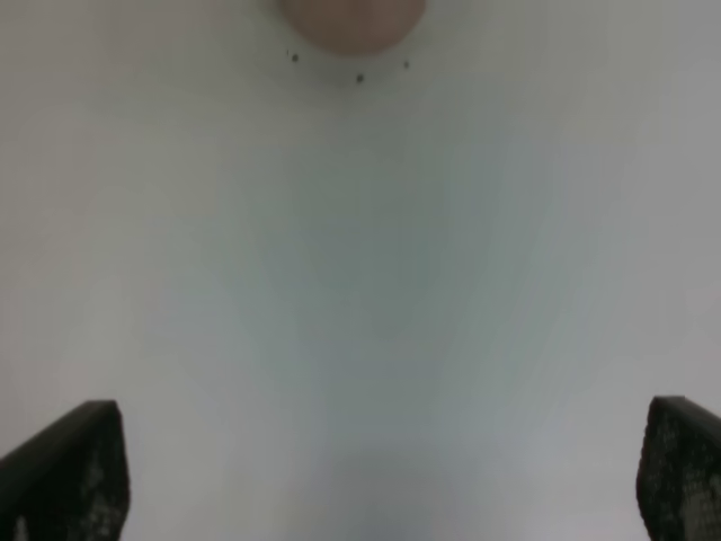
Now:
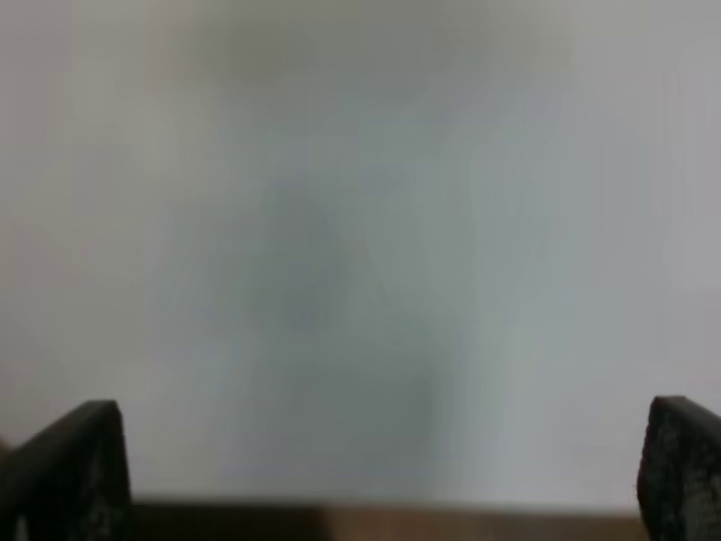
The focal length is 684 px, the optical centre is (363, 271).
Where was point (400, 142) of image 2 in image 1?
[438, 381]
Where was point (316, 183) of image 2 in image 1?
[344, 422]
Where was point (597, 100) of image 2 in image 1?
[665, 343]
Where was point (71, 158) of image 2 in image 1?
[82, 387]
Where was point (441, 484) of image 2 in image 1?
out of view
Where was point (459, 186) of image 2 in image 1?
[500, 433]
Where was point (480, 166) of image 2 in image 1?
[525, 412]
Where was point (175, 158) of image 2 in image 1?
[192, 390]
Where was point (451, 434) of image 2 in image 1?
out of view
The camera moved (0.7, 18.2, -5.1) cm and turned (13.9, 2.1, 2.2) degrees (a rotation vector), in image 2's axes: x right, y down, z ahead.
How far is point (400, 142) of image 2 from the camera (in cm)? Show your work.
Match in image 1: (438, 381)
Lens distortion: small
Corrected for the turn = (438, 381) rotated by (-13.9, -2.1, -2.2) degrees = (425, 558)
Disparity in y = 558 − 142 = 416 px
Pixels from centre = 558 − 271 = 287 px
Depth = (focal length × move down − pixels from centre × move ahead) / disparity = (684 × 18.2 − 287 × (-5.1)) / 416 = (12448.8 − (-1463.7)) / 416 = 13912.5 / 416 = 33.4 cm
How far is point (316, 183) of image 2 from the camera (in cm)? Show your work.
Match in image 1: (344, 422)
Lens distortion: small
Corrected for the turn = (344, 422) rotated by (-13.9, -2.1, -2.2) degrees = (326, 611)
Disparity in y = 611 − 183 = 428 px
Pixels from centre = 611 − 271 = 340 px
Depth = (focal length × move down − pixels from centre × move ahead) / disparity = (684 × 18.2 − 340 × (-5.1)) / 428 = (12448.8 − (-1734)) / 428 = 14182.8 / 428 = 33.1 cm
